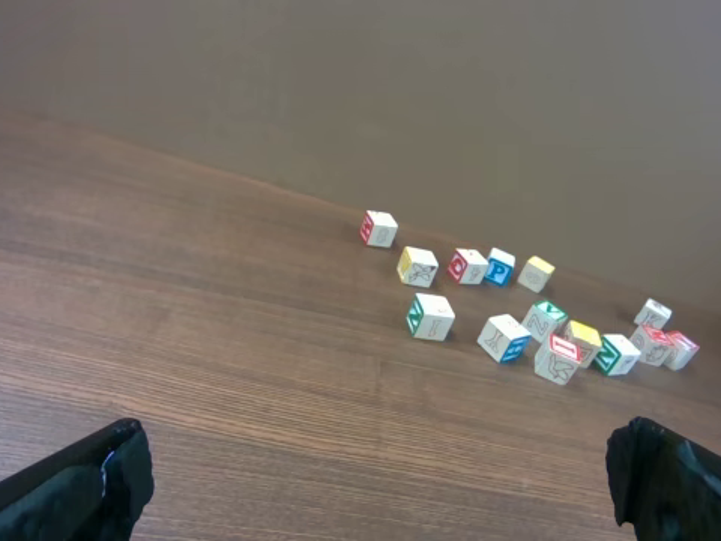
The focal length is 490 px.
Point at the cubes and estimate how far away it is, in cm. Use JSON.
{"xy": [503, 337], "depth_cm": 43.2}
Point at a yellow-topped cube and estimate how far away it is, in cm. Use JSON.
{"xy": [586, 337], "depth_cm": 47.3}
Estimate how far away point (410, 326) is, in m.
0.436
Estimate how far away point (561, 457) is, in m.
0.362
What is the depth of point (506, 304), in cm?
54.0
